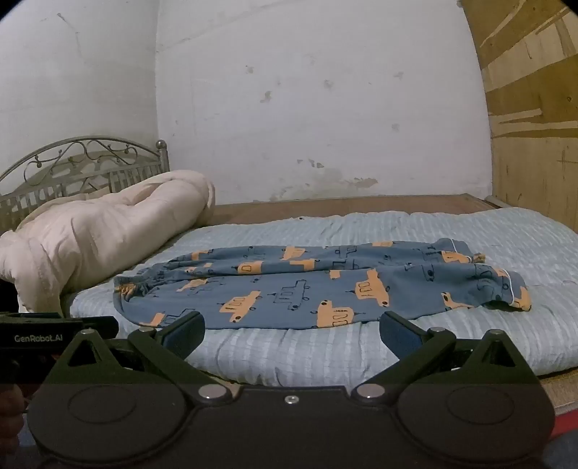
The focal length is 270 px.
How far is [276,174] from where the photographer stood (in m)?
1.75

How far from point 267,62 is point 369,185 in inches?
42.77

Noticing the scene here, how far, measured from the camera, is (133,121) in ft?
5.41

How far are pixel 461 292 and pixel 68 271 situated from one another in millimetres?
701

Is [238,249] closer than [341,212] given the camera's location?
Yes

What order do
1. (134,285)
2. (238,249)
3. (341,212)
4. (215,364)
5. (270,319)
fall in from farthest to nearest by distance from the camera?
(341,212) > (238,249) > (134,285) > (270,319) > (215,364)

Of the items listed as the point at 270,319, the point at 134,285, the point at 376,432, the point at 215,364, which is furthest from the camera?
the point at 134,285

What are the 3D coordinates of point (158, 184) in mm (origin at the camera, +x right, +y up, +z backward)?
(-605, 292, -1072)

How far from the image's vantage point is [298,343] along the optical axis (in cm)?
25.3

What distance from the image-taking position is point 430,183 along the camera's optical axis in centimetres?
144.8

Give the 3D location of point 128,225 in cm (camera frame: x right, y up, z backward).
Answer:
(-45.6, 6.7, -64.5)

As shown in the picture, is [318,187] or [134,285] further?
[318,187]

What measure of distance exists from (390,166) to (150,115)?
190.8 centimetres

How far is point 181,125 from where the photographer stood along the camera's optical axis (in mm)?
1861

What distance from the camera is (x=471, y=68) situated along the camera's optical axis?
109.2 centimetres

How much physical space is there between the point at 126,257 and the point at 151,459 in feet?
2.36

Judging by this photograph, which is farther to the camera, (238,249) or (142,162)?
(142,162)

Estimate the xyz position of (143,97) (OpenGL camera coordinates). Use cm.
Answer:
(-123.5, 124.6, -170.2)

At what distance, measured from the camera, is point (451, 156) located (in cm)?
134.6

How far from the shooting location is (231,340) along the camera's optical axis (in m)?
0.27

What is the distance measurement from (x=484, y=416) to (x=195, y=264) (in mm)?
560

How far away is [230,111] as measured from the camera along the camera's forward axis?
1.70m

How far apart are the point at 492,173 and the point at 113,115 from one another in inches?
101.61
